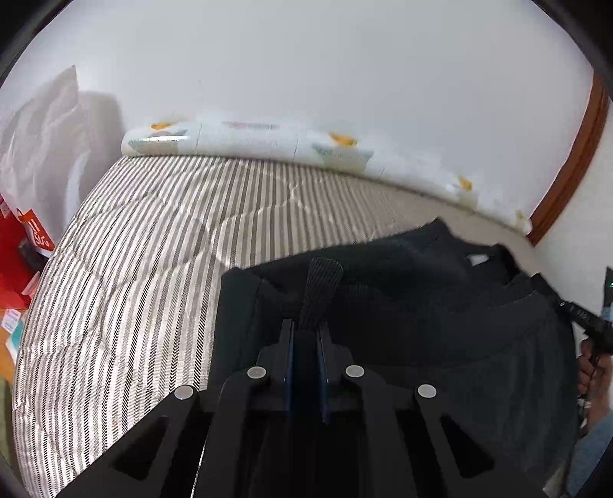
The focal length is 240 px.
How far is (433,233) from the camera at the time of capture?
0.729 feet

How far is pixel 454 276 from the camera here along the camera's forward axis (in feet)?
0.683

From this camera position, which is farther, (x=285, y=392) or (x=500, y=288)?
(x=500, y=288)

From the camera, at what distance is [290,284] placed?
151mm

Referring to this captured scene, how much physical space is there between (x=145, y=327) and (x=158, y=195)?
146 millimetres

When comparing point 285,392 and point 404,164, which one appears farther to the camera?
point 404,164

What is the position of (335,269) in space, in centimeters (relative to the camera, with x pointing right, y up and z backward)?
(2.4, -0.4, -15.9)

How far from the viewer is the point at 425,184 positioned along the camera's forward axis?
1.057 feet

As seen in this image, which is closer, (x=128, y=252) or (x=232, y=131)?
(x=128, y=252)

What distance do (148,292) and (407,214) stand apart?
0.299 m

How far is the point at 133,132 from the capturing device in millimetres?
224

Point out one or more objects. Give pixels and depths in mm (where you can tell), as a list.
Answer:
- black sweater [440,344]: 162 mm
- pale neck label [478,259]: 247 mm
- white wall [306,58]
- red package [9,258]
- long white padded roll [268,141]: 262 mm
- striped bed cover [153,261]: 162 mm

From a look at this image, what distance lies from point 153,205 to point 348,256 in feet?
0.634

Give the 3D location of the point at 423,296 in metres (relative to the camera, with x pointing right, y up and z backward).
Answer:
(0.106, -0.028, -0.183)

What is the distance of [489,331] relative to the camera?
18.0cm

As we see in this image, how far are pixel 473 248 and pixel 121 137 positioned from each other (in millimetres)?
553

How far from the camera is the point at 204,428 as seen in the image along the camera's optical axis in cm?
6.1

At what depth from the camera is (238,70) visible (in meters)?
0.222
